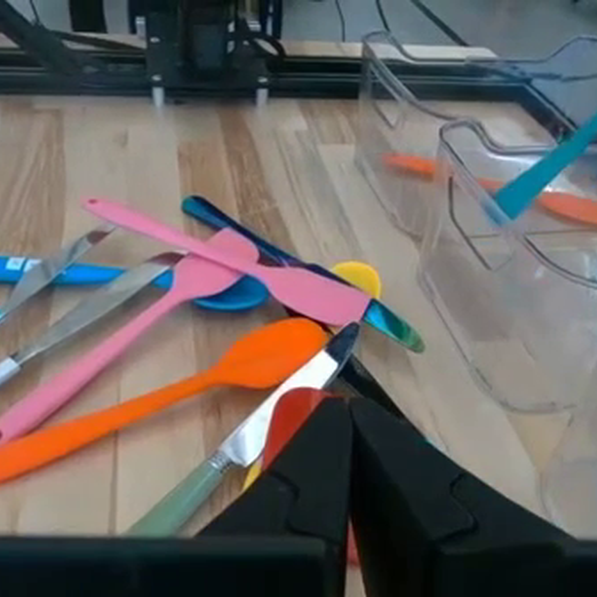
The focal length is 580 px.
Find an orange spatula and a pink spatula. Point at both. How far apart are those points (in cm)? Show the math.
Orange spatula: at (590, 212), depth ≈ 51.5 cm
Pink spatula: at (322, 299), depth ≈ 36.3 cm
Offset in the image plane ≈ 26.1 cm
Depth offset = 51.5 - 36.3 = 15.2 cm
Distance = √(offset in the image plane² + depth offset²) = √(26.1² + 15.2²) = 30.2 cm
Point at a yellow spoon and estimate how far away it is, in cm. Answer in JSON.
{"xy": [358, 272], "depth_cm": 40.0}
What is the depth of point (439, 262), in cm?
44.0
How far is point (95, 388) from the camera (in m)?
0.322
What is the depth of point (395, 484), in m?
0.072
